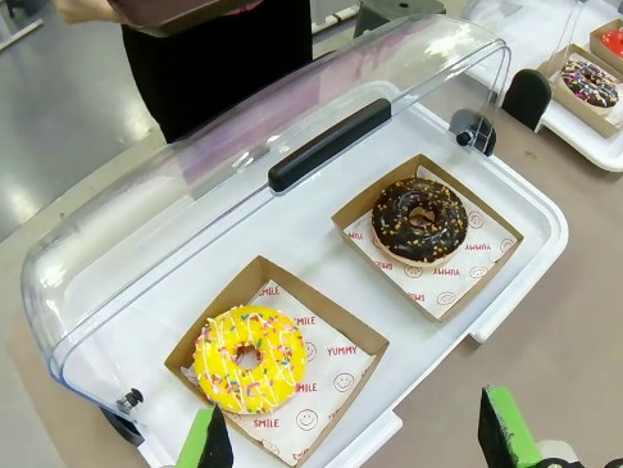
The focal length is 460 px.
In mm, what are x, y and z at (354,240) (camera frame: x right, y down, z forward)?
(40, 6, 436)

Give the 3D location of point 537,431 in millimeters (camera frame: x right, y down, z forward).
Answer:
(201, 174, 352)

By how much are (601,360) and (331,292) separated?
27.9 centimetres

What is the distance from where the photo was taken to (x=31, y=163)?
70.93 inches

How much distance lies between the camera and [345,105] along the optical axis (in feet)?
0.98

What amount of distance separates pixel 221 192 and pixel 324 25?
6.827 ft

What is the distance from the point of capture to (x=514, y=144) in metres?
0.53

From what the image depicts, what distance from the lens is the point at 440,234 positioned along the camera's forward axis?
419 mm

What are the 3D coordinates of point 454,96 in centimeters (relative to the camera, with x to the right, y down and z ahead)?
(15.3, -15.1, 47.3)

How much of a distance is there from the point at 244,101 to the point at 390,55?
0.373ft

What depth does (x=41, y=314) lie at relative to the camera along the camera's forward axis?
24.8 cm

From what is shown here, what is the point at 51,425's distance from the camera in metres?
0.37

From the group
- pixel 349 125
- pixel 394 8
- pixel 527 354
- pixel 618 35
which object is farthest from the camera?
pixel 394 8

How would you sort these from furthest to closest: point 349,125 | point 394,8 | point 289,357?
point 394,8 > point 289,357 > point 349,125

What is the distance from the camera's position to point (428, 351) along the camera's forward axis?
15.24 inches

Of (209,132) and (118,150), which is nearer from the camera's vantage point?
(209,132)

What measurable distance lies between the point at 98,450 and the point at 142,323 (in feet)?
0.42

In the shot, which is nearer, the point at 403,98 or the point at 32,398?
the point at 403,98

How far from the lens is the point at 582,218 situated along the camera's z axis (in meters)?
0.47

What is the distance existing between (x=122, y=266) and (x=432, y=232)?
279 mm

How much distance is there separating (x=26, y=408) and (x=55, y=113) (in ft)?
4.57

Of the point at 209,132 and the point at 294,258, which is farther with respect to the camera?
the point at 294,258

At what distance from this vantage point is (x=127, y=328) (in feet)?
1.35
